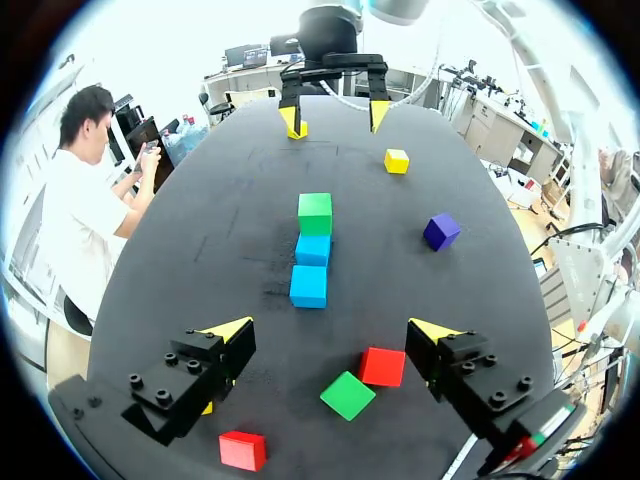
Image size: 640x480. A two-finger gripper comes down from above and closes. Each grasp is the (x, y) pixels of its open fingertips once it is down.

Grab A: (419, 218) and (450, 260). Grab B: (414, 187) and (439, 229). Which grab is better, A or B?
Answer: A

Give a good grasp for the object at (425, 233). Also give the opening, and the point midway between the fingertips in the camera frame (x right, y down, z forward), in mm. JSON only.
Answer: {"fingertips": [[407, 223], [466, 253]], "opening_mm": 88, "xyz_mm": [134, -7, 237]}

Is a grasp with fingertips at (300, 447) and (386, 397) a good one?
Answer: No

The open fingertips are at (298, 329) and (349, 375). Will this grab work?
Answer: No

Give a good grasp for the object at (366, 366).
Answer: [[339, 357], [389, 401]]

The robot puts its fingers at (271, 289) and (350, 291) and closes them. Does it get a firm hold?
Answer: Yes

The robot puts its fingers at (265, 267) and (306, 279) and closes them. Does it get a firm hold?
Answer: No

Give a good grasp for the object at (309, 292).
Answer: [[283, 289], [337, 292]]

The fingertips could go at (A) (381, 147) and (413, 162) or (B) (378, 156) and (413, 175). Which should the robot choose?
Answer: B

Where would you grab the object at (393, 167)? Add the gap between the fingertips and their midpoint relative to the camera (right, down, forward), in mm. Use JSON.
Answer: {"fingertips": [[373, 161], [416, 172]], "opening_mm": 75, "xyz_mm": [108, -129, 321]}

